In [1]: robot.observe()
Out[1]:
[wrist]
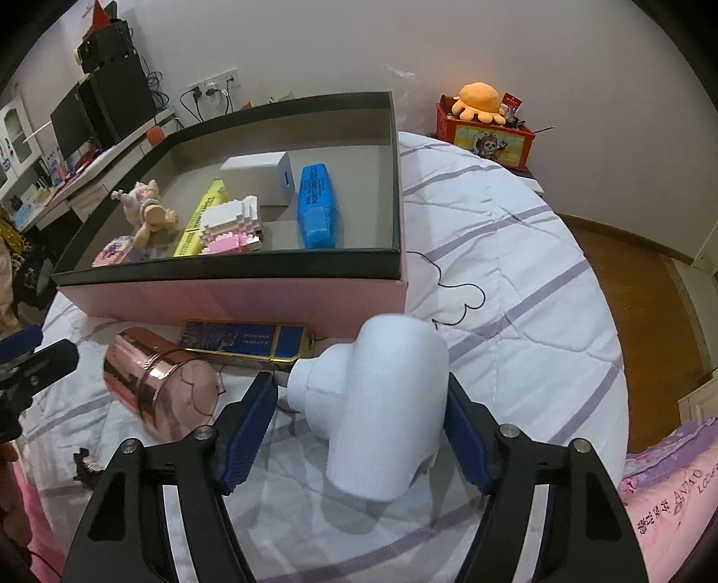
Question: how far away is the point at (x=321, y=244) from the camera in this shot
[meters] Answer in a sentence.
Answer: I'd say 0.156 metres.

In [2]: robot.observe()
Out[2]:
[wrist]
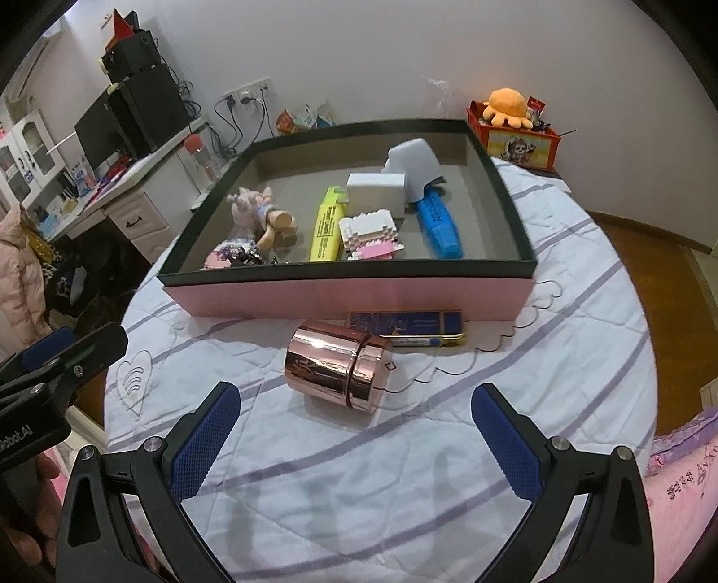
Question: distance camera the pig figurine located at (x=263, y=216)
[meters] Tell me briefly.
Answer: 0.225 metres.

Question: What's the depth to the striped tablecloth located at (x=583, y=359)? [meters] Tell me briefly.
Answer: About 0.145 metres from the camera.

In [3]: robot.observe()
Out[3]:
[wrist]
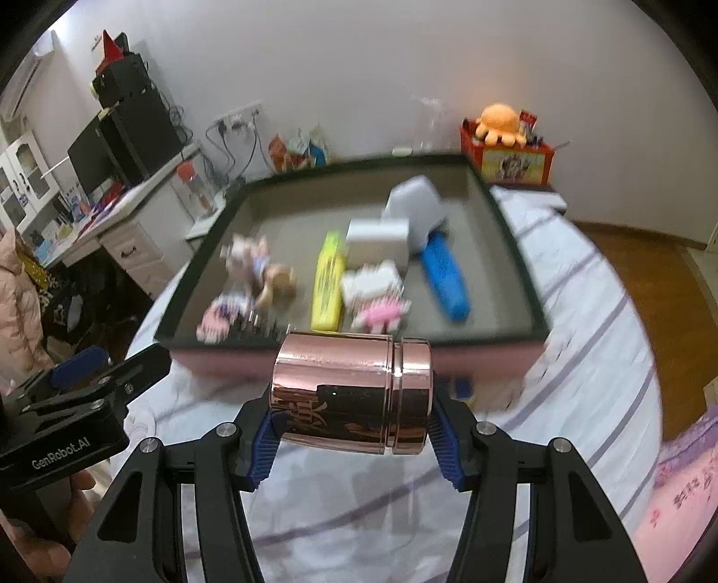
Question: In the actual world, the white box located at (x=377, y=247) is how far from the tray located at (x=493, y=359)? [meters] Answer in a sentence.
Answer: My estimate is 0.129 metres.

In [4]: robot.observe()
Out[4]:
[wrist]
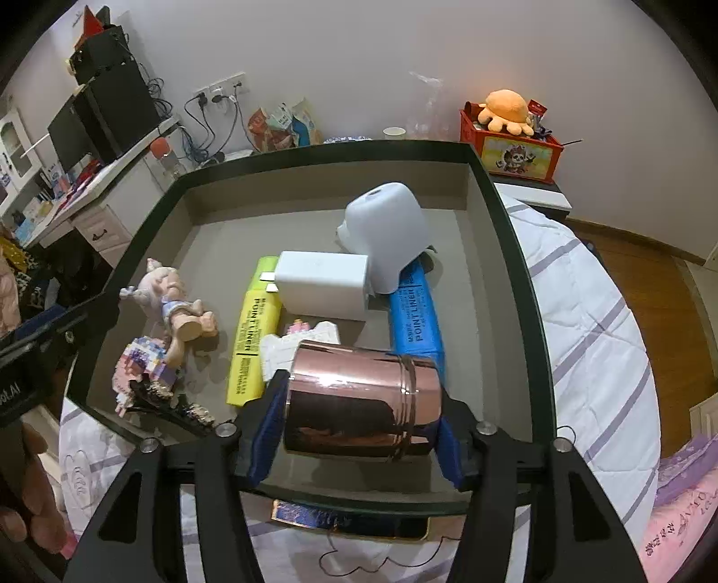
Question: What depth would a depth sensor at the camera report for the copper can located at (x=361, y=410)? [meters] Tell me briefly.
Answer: 0.085 metres from the camera.

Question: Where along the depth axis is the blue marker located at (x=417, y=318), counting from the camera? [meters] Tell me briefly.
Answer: 0.151 metres or so.

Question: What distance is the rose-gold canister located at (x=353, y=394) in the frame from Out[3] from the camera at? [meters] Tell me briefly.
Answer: About 0.082 metres.

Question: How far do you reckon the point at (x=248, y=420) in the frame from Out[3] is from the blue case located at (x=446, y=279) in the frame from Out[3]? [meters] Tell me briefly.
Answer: About 0.180 metres, straight-line.

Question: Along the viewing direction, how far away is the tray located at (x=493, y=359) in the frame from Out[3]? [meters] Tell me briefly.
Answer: 0.153 metres or so.

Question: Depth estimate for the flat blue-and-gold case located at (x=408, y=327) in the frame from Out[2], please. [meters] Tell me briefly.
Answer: Depth: 0.176 metres.

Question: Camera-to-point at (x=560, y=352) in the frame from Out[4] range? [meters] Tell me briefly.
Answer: Maybe 0.140 metres.

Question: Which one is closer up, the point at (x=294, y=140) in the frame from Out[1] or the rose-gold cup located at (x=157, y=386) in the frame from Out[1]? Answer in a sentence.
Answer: That's the rose-gold cup located at (x=157, y=386) in the frame from Out[1].

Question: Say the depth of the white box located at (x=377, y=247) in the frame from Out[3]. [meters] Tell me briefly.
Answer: 0.227 metres from the camera.

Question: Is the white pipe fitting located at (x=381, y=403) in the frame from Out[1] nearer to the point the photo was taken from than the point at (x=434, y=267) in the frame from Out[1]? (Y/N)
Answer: Y

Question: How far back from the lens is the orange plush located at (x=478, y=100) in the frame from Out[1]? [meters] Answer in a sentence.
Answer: It's about 0.639 metres away.

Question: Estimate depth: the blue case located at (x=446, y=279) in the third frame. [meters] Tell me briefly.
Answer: About 0.210 metres.

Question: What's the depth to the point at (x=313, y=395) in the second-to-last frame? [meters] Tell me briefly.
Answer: Roughly 0.084 metres from the viewpoint.

